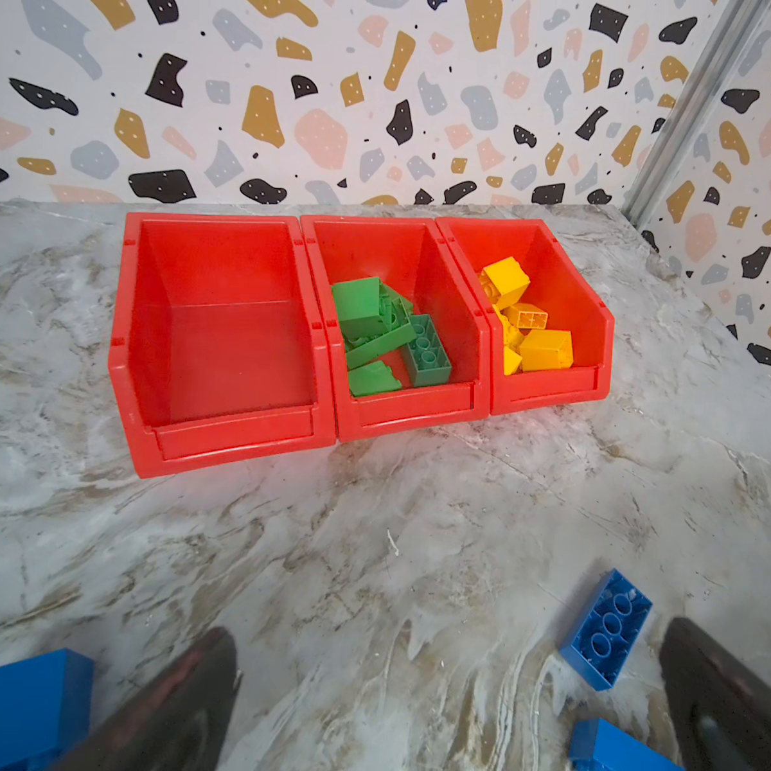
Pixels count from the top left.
Assess: does a 40 mm forward motion of the gripper leave the fingertips short of the blue brick at x=590, y=740?
Answer:
Yep.
If the long dark green lego at x=426, y=360 were picked up and set down at the blue brick at x=590, y=740, which way would it have moved across the image: left or right?
Answer:
right
The long dark green lego at x=426, y=360 stays where it is. Does the blue square lego at x=598, y=644 need to be moved left or right to reach it?
Answer:
left
